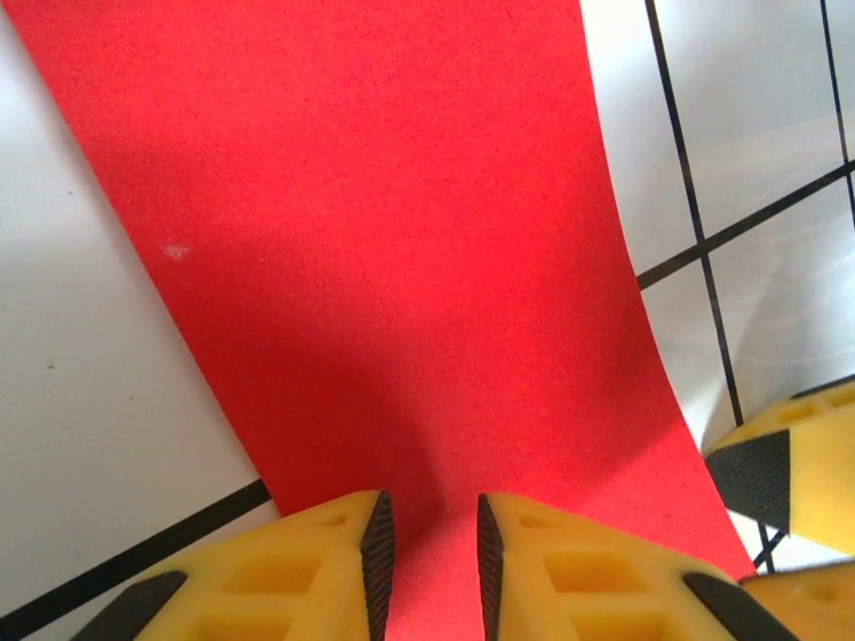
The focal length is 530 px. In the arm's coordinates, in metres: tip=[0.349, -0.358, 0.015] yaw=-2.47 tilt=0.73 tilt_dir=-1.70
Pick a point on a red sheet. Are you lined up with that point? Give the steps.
Red sheet: pixel (361, 190)
Going straight down, the gripper lands at: (414, 506)
Gap right in the picture: about -0.012 m
Gap up in the picture: about 0.058 m
Picture right, in the arm's axes = (cos(yaw), sin(yaw)) = (cos(-2.47), sin(-2.47)) = (-0.783, -0.622)
Picture up, in the arm's axes = (-sin(yaw), cos(yaw)) = (0.622, -0.783)
Move = gap right * picture right + gap up * picture up = -0.012 * (-0.783, -0.622) + 0.058 * (0.622, -0.783) = (0.045, -0.038) m
New position = tip + move = (0.349, -0.358) + (0.045, -0.038) = (0.394, -0.396) m
Length of the move = sqrt(0.045^2 + (-0.038)^2) = 0.059 m
Lined up (within 0.02 m)? 0.059 >= 0.02, so no
